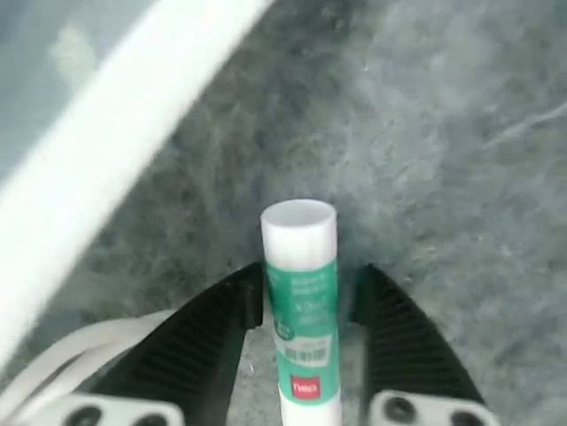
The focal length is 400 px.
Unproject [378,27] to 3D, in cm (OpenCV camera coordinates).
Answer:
(2.6, -5.5, 11.9)

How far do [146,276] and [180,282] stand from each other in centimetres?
1.2

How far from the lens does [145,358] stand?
0.090 meters

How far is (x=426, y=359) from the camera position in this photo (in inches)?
3.60

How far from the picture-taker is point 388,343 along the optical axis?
96 mm

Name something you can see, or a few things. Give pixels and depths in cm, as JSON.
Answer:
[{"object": "green-and-white glue stick", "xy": [300, 232], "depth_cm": 10.9}]

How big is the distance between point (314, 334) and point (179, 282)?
0.052 metres

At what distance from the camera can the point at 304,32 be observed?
0.119 metres

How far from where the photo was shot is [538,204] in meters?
0.134

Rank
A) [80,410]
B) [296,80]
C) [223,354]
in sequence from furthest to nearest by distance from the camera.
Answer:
[296,80], [223,354], [80,410]

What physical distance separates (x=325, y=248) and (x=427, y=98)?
57mm

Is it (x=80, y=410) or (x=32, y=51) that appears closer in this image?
(x=80, y=410)

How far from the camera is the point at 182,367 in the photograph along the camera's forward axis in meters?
0.090

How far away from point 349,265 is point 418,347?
4.8 cm

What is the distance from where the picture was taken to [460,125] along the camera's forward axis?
127 mm

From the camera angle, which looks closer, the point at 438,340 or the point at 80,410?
the point at 80,410

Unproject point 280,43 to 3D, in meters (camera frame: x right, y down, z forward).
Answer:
(-0.003, -0.051, 0.120)

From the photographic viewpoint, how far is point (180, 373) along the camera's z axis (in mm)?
89
